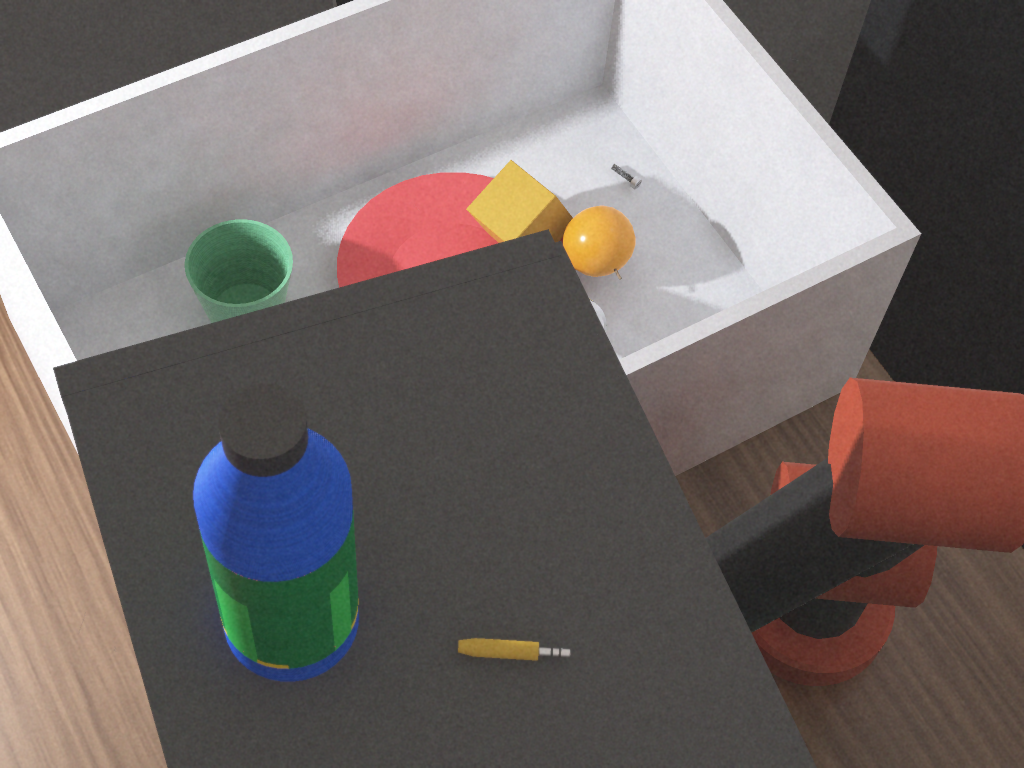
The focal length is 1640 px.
Depth-wise, of the bottle near [279, 536] and the block near [518, 206], the nearer is the bottle.
Given the point at [15, 116] and the cup near [238, 268], the farther one from the lens is the point at [15, 116].
The picture puts the bolt near [627, 176] at a depth of 1.50 meters.
From the viewpoint of this photo, the point at [535, 31] is 1.44 meters away.
The point at [413, 609] appears at a camera distance of 0.71 meters.
From the lens, the point at [202, 128] is about 1.31 meters away.
